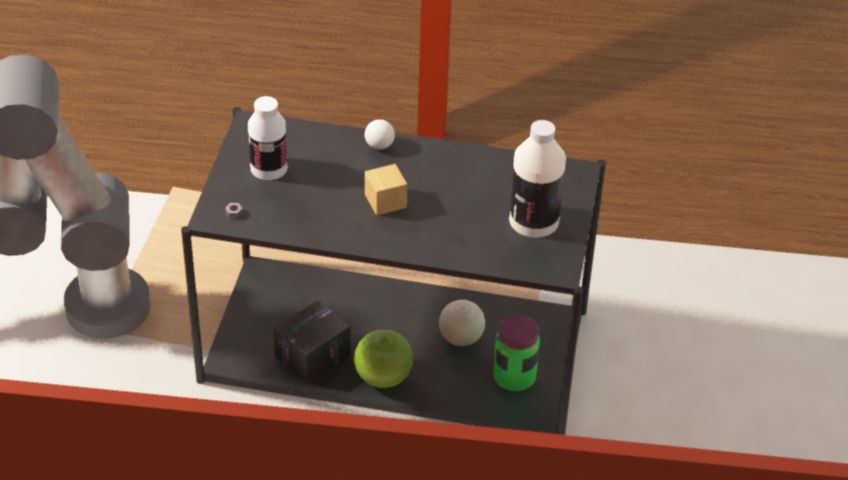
<question>Is the bottle @ x=267, y=140 more distant from the camera than 0.9 m?</question>
<answer>Yep.</answer>
<question>What's the range from the camera to the jar @ x=516, y=353? Use meters. Tell me briefly.</question>
<answer>About 2.40 m.</answer>
<question>Tell me the depth offset from the point at x=398, y=338 to the point at x=176, y=74. Use meters. Tell me briefly.</question>
<answer>Roughly 2.00 m farther from the camera.</answer>
<question>I'm checking: the ball @ x=379, y=134 further than 1 m from the camera?</question>
<answer>Yep.</answer>
<question>Give an estimate of the distance between the bottle @ x=267, y=140 and the jar @ x=516, y=353. Use meters. Answer in a sentence.</question>
<answer>It's about 0.46 m.</answer>
<question>The point at x=398, y=338 to the ball @ x=379, y=134, how far? Use meters. Tell me briefly.</question>
<answer>Just about 0.29 m.</answer>
<question>What's the distance to the point at x=257, y=139 from the camera position? Use meters. Tell me briefly.</question>
<answer>2.29 m from the camera.</answer>
